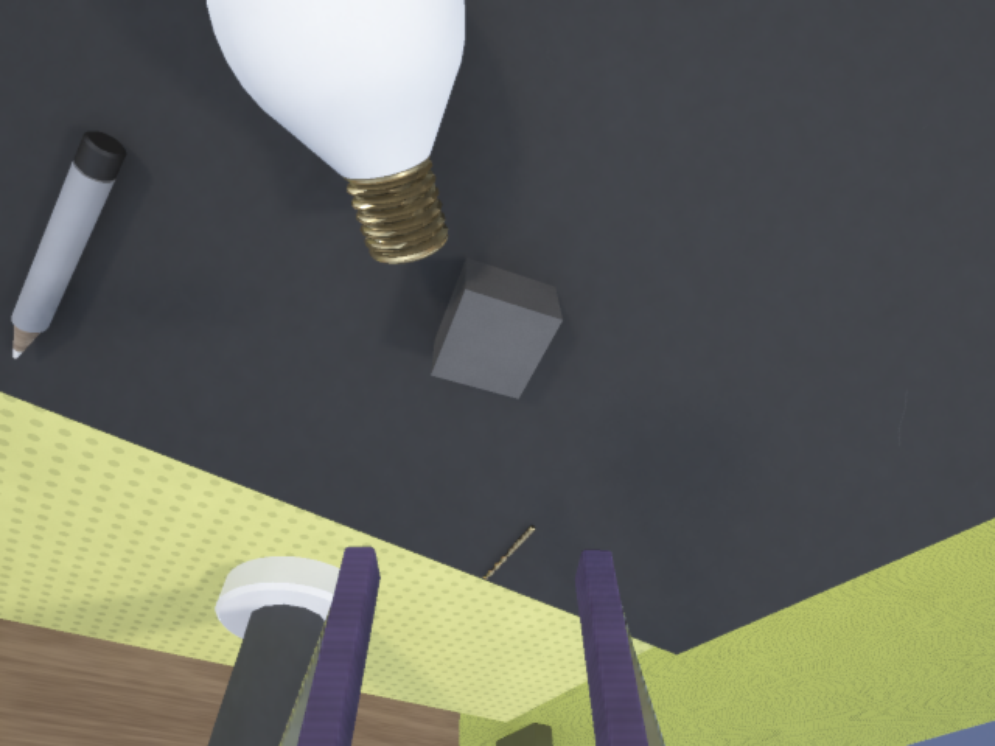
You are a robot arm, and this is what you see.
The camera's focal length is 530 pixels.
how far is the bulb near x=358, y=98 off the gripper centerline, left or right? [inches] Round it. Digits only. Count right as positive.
-1
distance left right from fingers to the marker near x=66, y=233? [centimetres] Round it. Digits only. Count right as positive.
-14
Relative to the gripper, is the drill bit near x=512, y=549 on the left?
No.
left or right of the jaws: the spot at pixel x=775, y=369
right
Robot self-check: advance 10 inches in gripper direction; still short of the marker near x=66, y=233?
No.
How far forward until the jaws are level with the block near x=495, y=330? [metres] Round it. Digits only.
0.10
